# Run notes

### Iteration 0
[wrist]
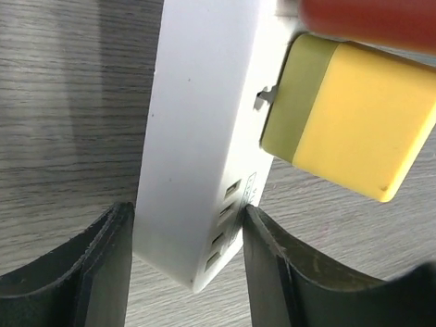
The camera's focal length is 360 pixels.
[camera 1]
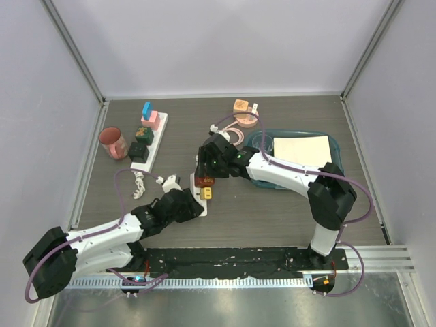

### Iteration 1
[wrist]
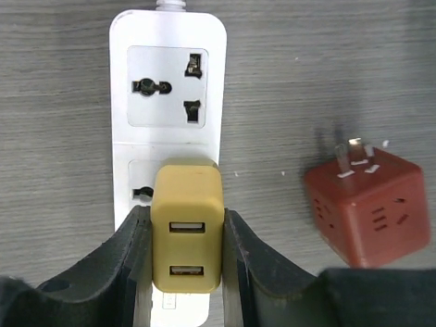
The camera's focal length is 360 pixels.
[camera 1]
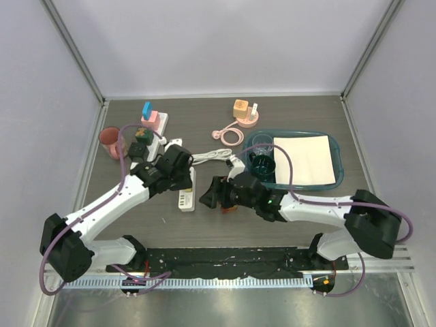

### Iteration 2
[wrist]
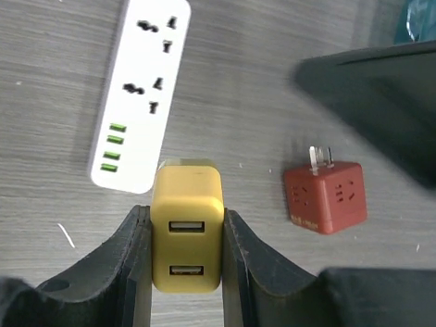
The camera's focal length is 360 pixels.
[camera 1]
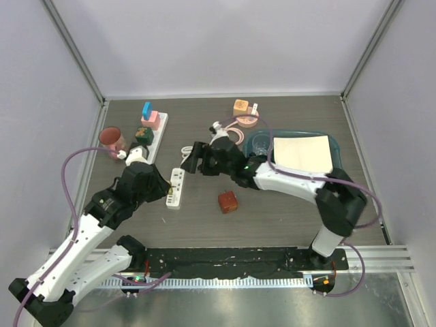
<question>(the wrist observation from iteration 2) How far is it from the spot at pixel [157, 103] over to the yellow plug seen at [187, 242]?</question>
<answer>0.179 m</answer>
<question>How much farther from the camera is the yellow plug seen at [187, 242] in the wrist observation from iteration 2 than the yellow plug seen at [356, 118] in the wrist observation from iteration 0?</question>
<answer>0.021 m</answer>
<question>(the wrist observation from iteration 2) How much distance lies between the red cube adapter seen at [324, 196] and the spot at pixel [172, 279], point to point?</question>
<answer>0.231 m</answer>
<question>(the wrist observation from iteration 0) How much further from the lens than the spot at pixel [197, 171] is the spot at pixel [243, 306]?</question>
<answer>0.104 m</answer>
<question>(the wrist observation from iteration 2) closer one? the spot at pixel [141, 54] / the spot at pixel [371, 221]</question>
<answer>The spot at pixel [141, 54]</answer>
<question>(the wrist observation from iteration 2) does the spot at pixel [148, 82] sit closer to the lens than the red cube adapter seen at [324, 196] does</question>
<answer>Yes</answer>
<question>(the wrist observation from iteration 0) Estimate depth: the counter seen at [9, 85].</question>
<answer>0.123 m</answer>
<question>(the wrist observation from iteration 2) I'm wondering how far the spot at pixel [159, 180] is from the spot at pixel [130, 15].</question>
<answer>0.183 m</answer>
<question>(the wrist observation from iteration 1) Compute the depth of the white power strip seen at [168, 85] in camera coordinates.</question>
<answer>0.155 m</answer>
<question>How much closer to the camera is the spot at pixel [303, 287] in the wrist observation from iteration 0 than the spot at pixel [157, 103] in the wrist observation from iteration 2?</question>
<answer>0.214 m</answer>
